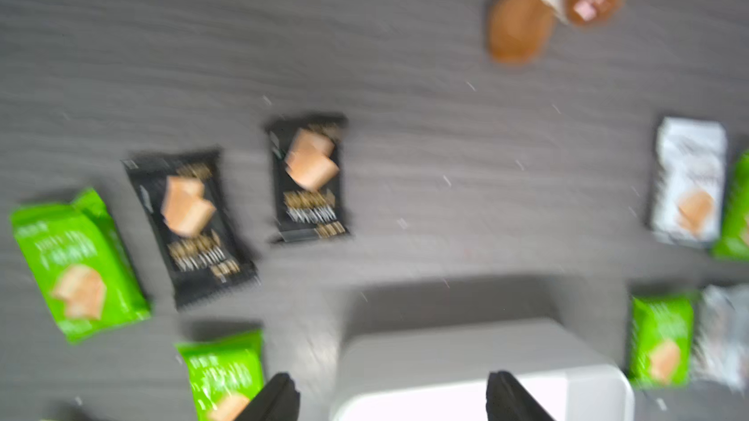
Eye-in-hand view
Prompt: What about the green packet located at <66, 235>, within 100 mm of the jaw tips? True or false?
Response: False.

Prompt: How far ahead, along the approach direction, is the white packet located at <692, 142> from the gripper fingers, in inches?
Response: 6.3

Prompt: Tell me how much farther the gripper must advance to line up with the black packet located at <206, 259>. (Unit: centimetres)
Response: 9.7

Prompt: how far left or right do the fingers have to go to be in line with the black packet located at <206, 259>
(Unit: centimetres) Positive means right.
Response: -11.1

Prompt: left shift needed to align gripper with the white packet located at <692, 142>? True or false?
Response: False.

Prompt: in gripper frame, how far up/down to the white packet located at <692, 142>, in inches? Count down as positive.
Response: -1.5

